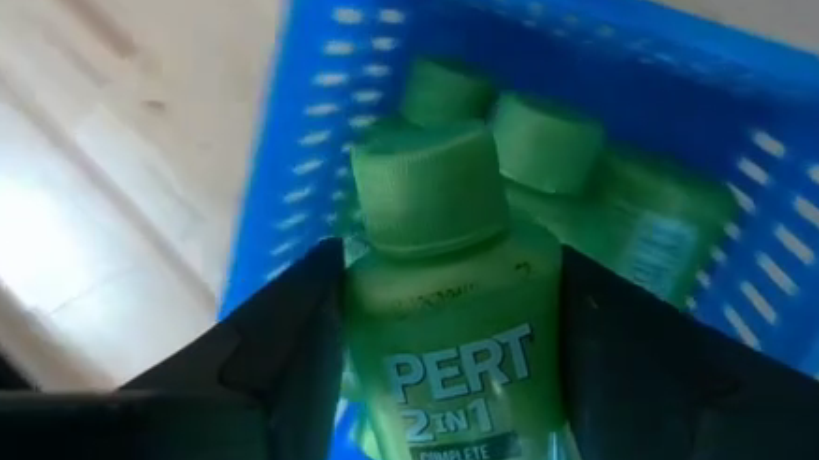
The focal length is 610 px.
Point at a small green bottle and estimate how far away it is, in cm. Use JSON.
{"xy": [666, 210], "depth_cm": 12.7}
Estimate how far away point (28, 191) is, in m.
0.218
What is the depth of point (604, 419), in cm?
7.8
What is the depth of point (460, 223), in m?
0.090
